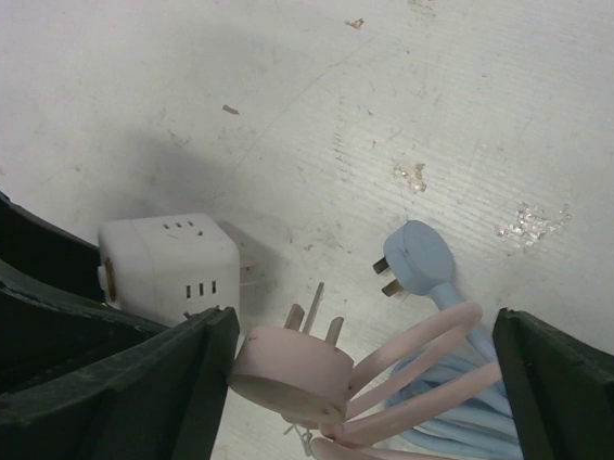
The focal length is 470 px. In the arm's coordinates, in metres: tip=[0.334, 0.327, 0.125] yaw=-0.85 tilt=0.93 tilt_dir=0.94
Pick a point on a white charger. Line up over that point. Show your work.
White charger: pixel (168, 271)
Where the gripper would land: (424, 298)
Error right in the image ≈ -0.111 m
Error up in the image ≈ 0.014 m
Image right, in the arm's axes = (cos(yaw), sin(yaw)) = (cos(-0.85), sin(-0.85)) = (0.660, -0.751)
Image up, in the arm's axes = (-sin(yaw), cos(yaw)) = (0.751, 0.660)
Move = error right × image right + error up × image up = -0.111 × (0.660, -0.751) + 0.014 × (0.751, 0.660) = (-0.063, 0.093) m
Goal = tip + move = (0.334, 0.327) + (-0.063, 0.093) = (0.271, 0.420) m
Length of the move = √((-0.063)² + 0.093²) = 0.112 m
Lined up before the move (within 0.02 m)? 0.112 ≥ 0.02, so no
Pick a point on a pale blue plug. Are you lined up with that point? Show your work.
Pale blue plug: pixel (417, 259)
Where the gripper would land: (424, 298)
Error right in the image ≈ -0.003 m
Error up in the image ≈ 0.020 m
Image right, in the arm's axes = (cos(yaw), sin(yaw)) = (cos(-0.85), sin(-0.85)) = (0.660, -0.751)
Image up, in the arm's axes = (-sin(yaw), cos(yaw)) = (0.751, 0.660)
Move = error right × image right + error up × image up = -0.003 × (0.660, -0.751) + 0.020 × (0.751, 0.660) = (0.013, 0.015) m
Goal = tip + move = (0.334, 0.327) + (0.013, 0.015) = (0.347, 0.342) m
Length of the move = √(0.013² + 0.015²) = 0.01985 m
Lined up (within 0.02 m)? 0.01985 < 0.02, so yes
